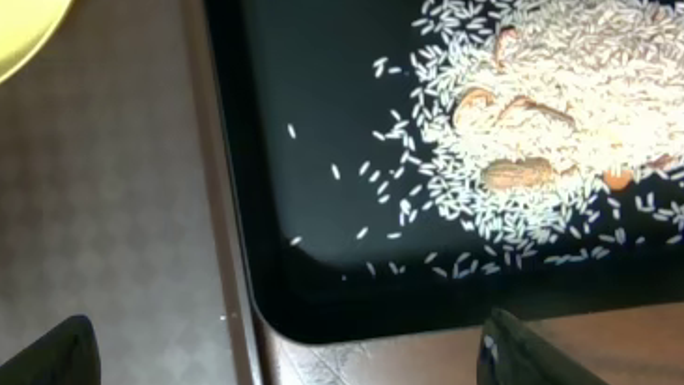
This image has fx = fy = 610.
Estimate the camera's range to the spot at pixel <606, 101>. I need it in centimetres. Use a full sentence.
The camera sees the spot at pixel <606, 101> at a depth of 27.6 cm.
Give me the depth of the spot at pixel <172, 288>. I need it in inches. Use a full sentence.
From the lens, the spot at pixel <172, 288> is about 11.5 in away.
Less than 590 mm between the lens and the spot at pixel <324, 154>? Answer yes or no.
yes
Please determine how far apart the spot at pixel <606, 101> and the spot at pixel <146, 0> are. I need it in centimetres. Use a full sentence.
distance from the spot at pixel <606, 101> to the spot at pixel <146, 0> is roughly 21.4 cm
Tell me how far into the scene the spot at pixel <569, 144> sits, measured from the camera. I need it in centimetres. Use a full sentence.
The spot at pixel <569, 144> has a depth from the camera of 27.9 cm.
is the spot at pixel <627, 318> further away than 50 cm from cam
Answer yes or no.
no
